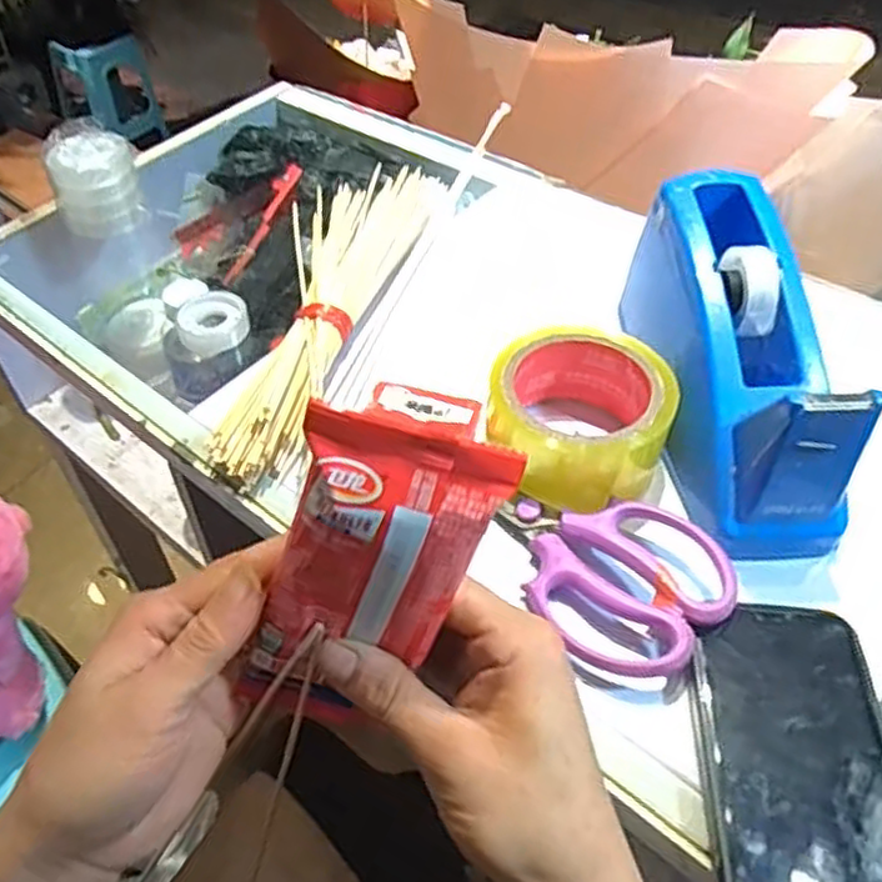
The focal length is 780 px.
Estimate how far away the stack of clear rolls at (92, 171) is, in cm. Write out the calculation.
Edges: (86, 119), (87, 238)
Real span ≈ 10.1 cm
Span in pixels = √((87 - 86)² + (238 - 119)²) = 119 px
Depth = focal length · real span / span in pixels = 780 · 10.1 / 119 = 66.2 cm
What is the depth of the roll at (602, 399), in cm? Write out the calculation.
Edges: (485, 420), (674, 419)
Real span ≈ 10.9 cm
Span in pixels = √((674 - 485)² + (420 - 419)²) = 189 px
Depth = focal length · real span / span in pixels = 780 · 10.9 / 189 = 45.0 cm
